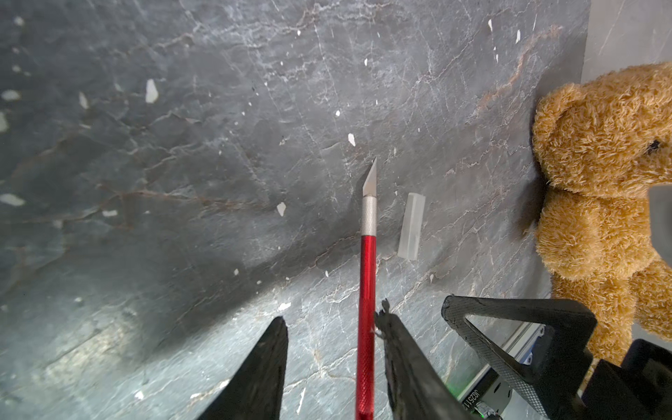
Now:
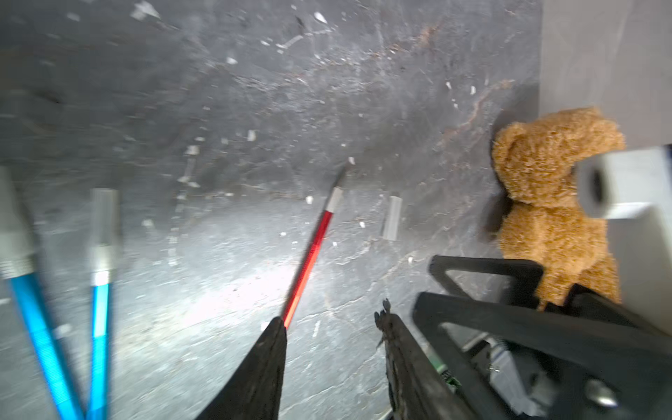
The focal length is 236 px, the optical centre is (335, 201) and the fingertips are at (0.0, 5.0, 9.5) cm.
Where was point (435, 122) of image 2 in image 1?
[471, 81]
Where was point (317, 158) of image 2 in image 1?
[295, 136]
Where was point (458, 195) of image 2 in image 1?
[492, 185]
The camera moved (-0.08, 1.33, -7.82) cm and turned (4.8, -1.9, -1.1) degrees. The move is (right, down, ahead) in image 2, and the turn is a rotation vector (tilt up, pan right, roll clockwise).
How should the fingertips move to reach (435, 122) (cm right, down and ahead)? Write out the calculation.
Match in image 1: (471, 81)
Lens distortion: small
With the camera's turn undone = (471, 81) rotated by (-4.8, 1.9, 1.1) degrees = (478, 105)
Parallax in x = 478 - 435 = 43 px
Pixels from centre = 478 - 335 = 143 px
Depth = (focal length * move right - pixels from centre * move ahead) / parallax = (236 * (-0.08) - 143 * (-7.82)) / 43 = (-18.88 - (-1118.26)) / 43 = 1099.38 / 43 = 25.6 cm
Right of the camera: about 10.9 cm
Down from the camera: about -8.0 cm
Offset = (right, down, depth) - fingertips = (10.9, -8.0, 25.6) - (0.0, 5.0, 9.5) = (10.9, -13.0, 16.1) cm
Between the fingers? no
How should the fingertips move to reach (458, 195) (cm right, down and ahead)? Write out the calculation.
Match in image 1: (492, 185)
Lens distortion: small
With the camera's turn undone = (492, 185) rotated by (-4.8, 1.9, 1.1) degrees = (503, 208)
Parallax in x = 503 - 458 = 45 px
Pixels from centre = 503 - 335 = 168 px
Depth = (focal length * move right - pixels from centre * move ahead) / parallax = (236 * (-0.08) - 168 * (-7.82)) / 45 = (-18.88 - (-1313.76)) / 45 = 1294.88 / 45 = 28.8 cm
Right of the camera = (x - centre x) * depth / focal length = (458 - 335) * 28.8 / 236 = 15.0 cm
Down from the camera = (y - centre y) * depth / focal length = (195 - 201) * 28.8 / 236 = -0.7 cm
Offset = (right, down, depth) - fingertips = (15.0, -0.7, 28.8) - (0.0, 5.0, 9.5) = (15.0, -5.7, 19.3) cm
Between the fingers? no
